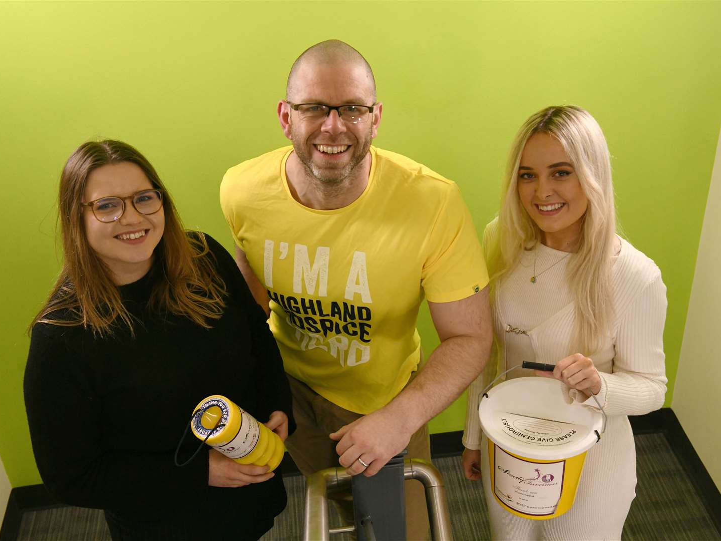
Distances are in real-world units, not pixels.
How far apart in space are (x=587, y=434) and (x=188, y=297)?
1.00 metres

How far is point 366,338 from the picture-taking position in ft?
5.98

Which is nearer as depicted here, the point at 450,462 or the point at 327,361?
the point at 327,361

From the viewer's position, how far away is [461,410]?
290 centimetres

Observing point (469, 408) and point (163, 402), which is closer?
point (163, 402)

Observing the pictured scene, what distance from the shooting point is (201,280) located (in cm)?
162

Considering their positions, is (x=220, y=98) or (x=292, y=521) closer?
(x=220, y=98)

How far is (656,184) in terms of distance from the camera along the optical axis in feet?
8.16

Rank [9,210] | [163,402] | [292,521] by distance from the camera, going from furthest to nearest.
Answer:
[292,521]
[9,210]
[163,402]

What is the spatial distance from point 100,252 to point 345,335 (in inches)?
27.5

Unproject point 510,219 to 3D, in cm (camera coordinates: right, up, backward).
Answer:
(41, 14, -172)

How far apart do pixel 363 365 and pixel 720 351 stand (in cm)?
158

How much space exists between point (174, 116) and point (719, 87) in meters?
1.98

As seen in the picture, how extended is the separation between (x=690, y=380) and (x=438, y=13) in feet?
6.33

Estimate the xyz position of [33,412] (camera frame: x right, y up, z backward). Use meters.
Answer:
(-0.71, -0.31, -1.40)

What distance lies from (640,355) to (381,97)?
48.1 inches

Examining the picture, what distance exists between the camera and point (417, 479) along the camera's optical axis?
1246mm

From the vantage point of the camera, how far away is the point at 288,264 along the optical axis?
1760mm

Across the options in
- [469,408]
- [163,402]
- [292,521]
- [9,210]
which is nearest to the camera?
[163,402]

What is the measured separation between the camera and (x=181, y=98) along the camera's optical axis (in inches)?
85.8

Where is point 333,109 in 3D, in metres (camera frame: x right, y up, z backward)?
(-0.07, 0.40, -1.59)

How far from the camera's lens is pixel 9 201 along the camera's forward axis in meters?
2.26

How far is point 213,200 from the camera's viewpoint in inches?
93.5
